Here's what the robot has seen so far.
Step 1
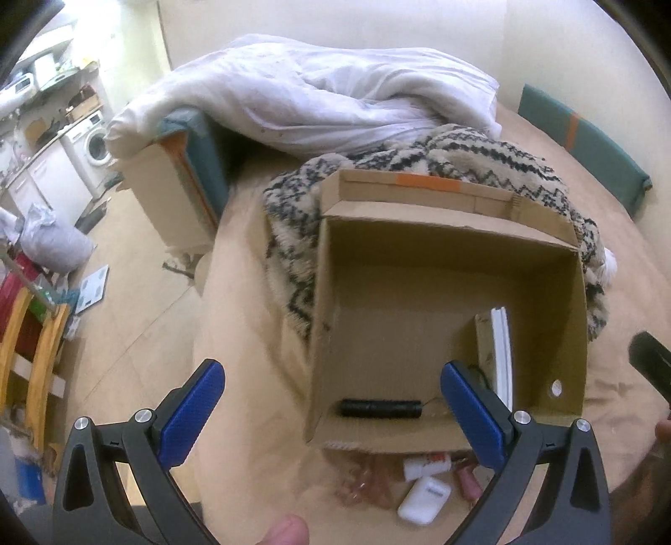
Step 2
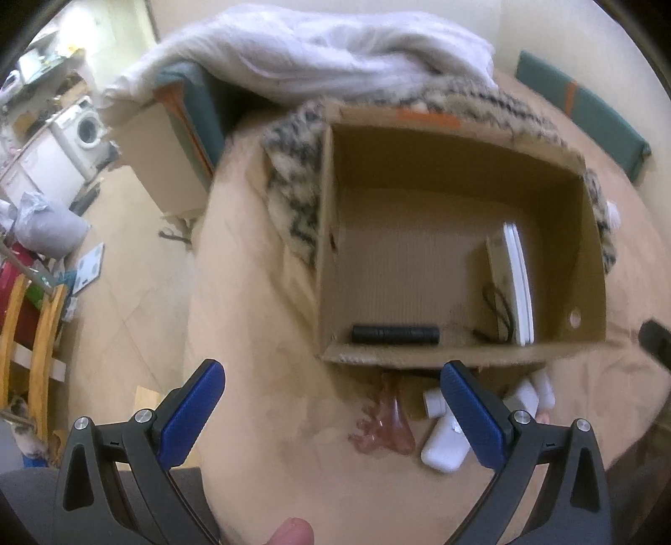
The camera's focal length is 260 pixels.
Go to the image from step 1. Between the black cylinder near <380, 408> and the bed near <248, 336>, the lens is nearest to the black cylinder.
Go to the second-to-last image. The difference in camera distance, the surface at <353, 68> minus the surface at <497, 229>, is 13.3 inches.
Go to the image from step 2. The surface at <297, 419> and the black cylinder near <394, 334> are 4.9 inches apart.
